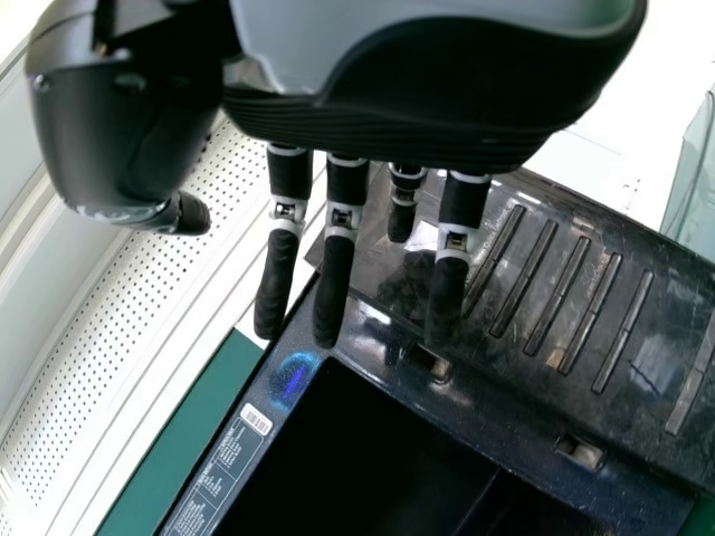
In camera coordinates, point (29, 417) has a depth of 62.9 cm.
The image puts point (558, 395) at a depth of 15.8 cm.
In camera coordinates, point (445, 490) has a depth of 44.1 cm.
